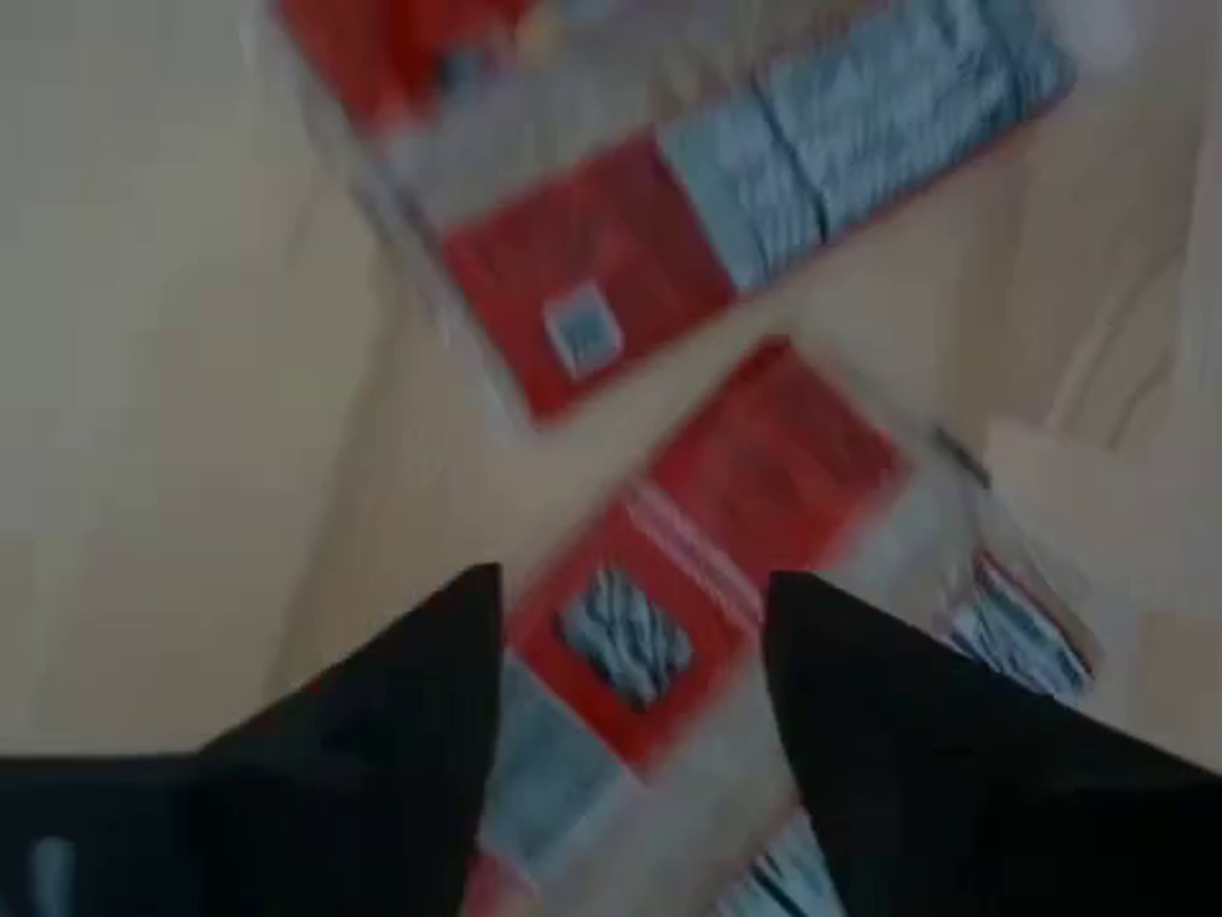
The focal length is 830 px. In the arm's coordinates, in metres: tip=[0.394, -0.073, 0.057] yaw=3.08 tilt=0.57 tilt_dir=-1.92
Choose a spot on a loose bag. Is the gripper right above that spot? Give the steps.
Loose bag: at (642, 546)
Where the gripper would land: (573, 617)
Error right in the image ≈ 0.013 m
Error up in the image ≈ 0.014 m
Image right, in the arm's axes = (cos(yaw), sin(yaw)) = (cos(3.08), sin(3.08)) = (-0.998, 0.062)
Image up, in the arm's axes = (-sin(yaw), cos(yaw)) = (-0.062, -0.998)
Move = error right × image right + error up × image up = 0.013 × (-0.998, 0.062) + 0.014 × (-0.062, -0.998) = (-0.014, -0.013) m
Target = tip + move = (0.394, -0.073) + (-0.014, -0.013) = (0.380, -0.086) m
Length of the move = √((-0.014)² + (-0.013)²) = 0.019 m
Lined up (within 0.02 m)? 0.019 < 0.02, so yes
